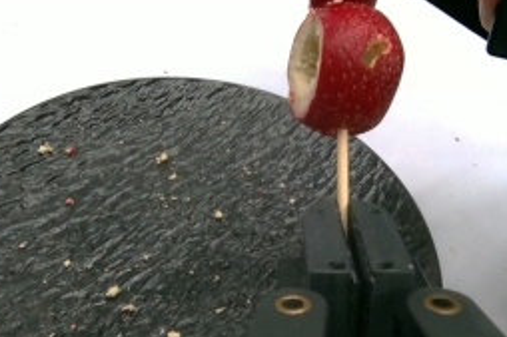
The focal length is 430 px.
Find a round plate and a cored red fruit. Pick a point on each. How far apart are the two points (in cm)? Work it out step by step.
Round plate: pixel (136, 190), depth ~ 20.1 cm
Cored red fruit: pixel (346, 56), depth ~ 8.0 cm
Offset in the image plane ~ 8.6 cm
Depth offset = 20.1 - 8.0 = 12.1 cm
Straight-line distance = sqrt(offset in the image plane**2 + depth offset**2) = sqrt(8.6**2 + 12.1**2) = 14.8 cm
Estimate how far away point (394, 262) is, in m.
0.078
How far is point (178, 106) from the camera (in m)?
0.236
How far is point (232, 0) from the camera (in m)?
0.371
